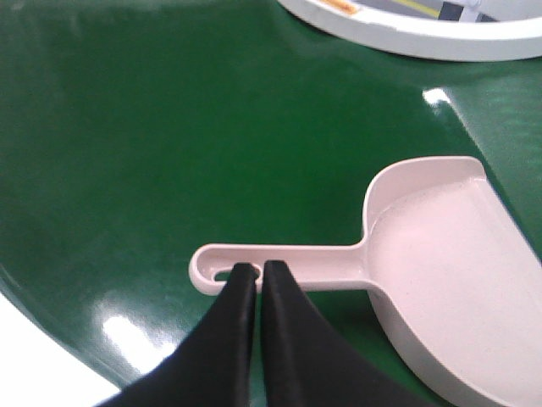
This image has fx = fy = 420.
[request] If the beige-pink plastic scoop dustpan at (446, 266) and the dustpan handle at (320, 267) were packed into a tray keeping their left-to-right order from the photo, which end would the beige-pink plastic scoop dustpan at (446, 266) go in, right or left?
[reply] right
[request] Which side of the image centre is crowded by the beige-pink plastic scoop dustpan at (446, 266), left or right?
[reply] right
